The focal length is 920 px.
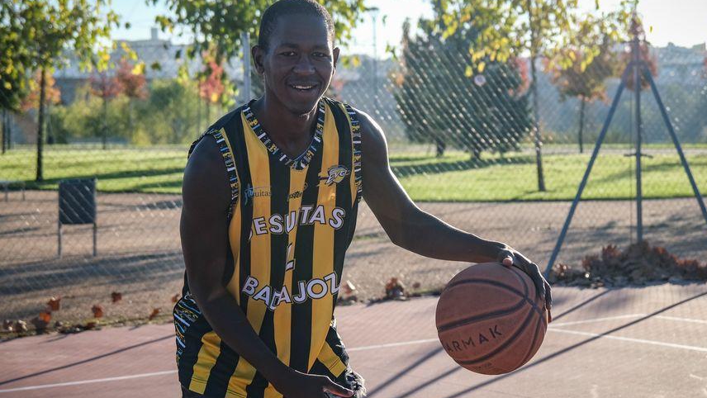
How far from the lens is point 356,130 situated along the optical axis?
10.1 feet

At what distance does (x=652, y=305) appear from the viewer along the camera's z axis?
8.72 meters

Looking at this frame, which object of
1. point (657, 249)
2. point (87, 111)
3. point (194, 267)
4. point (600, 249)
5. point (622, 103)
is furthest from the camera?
point (87, 111)

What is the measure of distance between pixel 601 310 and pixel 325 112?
6140mm

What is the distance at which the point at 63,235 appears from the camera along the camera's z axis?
1568cm

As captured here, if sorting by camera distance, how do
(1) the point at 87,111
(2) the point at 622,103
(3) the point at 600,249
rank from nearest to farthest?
(3) the point at 600,249, (2) the point at 622,103, (1) the point at 87,111

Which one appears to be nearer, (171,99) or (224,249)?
(224,249)

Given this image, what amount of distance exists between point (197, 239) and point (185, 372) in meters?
0.43

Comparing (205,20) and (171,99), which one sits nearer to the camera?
(205,20)

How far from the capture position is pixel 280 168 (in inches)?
113

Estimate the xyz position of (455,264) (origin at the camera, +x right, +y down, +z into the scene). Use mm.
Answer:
(1346, 866, 12059)

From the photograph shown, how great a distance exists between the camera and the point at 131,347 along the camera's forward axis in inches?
297

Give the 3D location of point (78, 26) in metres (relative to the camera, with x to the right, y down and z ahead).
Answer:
(-4.48, -2.82, 15.03)

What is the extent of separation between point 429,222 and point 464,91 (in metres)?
13.7

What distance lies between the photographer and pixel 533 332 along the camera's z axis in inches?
123

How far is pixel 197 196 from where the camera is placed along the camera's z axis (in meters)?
2.73

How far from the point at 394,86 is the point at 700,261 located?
19.4 feet

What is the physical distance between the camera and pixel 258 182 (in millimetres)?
2840

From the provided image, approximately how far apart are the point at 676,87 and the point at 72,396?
16382 mm

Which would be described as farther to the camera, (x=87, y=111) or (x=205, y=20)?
(x=87, y=111)

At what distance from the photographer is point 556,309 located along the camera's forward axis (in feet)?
28.2

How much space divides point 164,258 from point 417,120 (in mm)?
6943

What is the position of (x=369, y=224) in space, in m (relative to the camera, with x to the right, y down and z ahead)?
(0.32, 0.49, 17.94)
